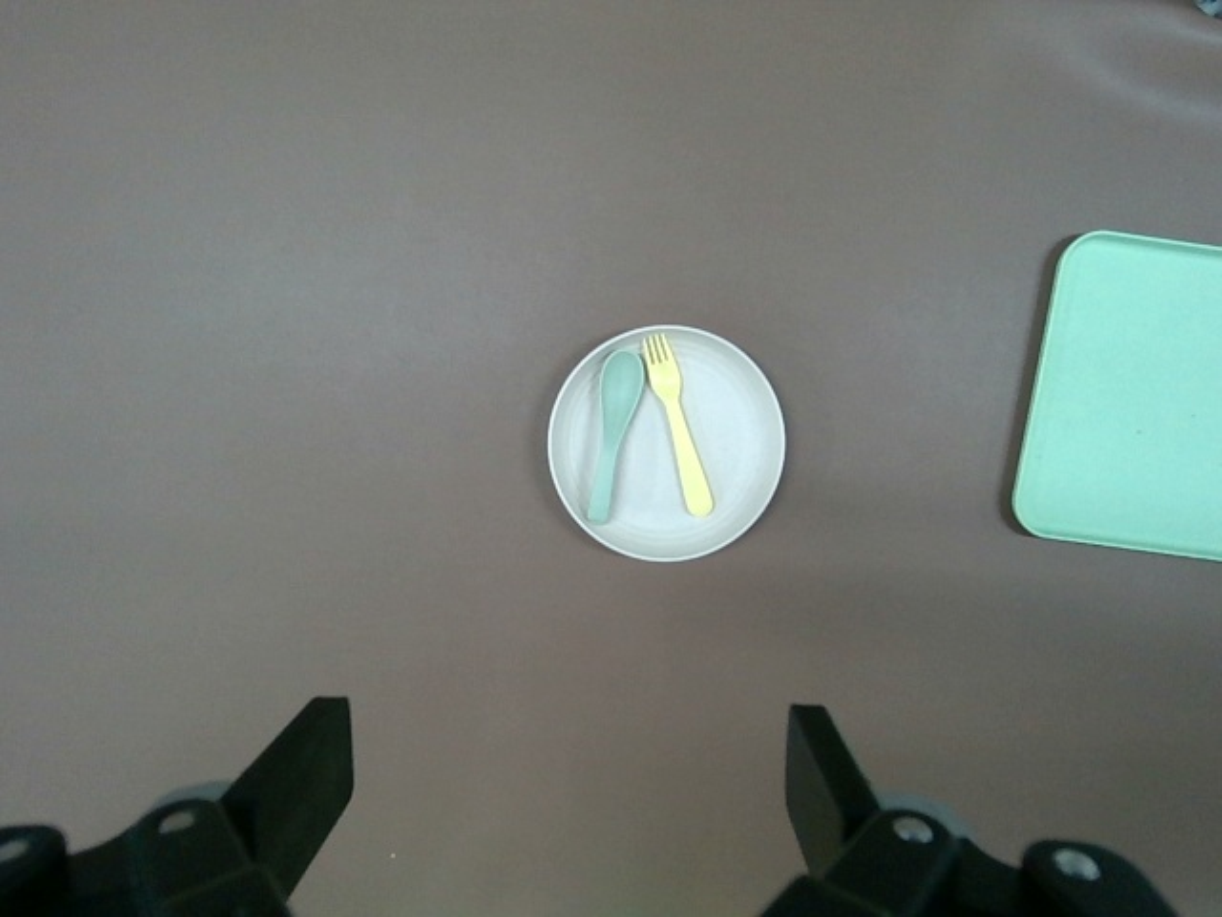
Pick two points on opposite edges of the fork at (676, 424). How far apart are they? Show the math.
Physical size ≈ 15.8 cm
Edge pixels: (654, 334), (699, 514)
Size in pixels = √((699 - 654)² + (514 - 334)²) = 186 px
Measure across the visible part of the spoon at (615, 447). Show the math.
Physical size ≈ 14.3 cm
Edge pixels: (608, 518), (625, 350)
Size in pixels = √((625 - 608)² + (518 - 350)²) = 169 px
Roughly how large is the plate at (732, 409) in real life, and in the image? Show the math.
Physical size ≈ 20.2 cm
Edge pixels: (666, 325), (666, 560)
Size in pixels = 560 - 325 = 235 px
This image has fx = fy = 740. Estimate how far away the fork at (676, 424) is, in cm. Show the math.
Depth = focal length · physical size / size in pixels = 740 · 15.8 / 186 = 62.9 cm
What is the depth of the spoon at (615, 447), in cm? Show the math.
Depth = focal length · physical size / size in pixels = 740 · 14.3 / 169 = 62.6 cm
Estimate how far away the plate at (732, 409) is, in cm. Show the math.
Depth = focal length · physical size / size in pixels = 740 · 20.2 / 235 = 63.6 cm
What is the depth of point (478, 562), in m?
0.652
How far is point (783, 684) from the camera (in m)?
0.667
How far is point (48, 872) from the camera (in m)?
0.099
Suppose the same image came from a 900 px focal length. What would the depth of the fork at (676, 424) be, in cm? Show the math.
Depth = focal length · physical size / size in pixels = 900 · 15.8 / 186 = 76.5 cm
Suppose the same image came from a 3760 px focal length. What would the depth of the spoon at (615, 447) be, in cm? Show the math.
Depth = focal length · physical size / size in pixels = 3760 · 14.3 / 169 = 318.2 cm
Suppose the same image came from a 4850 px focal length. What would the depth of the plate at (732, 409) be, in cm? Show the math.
Depth = focal length · physical size / size in pixels = 4850 · 20.2 / 235 = 416.9 cm
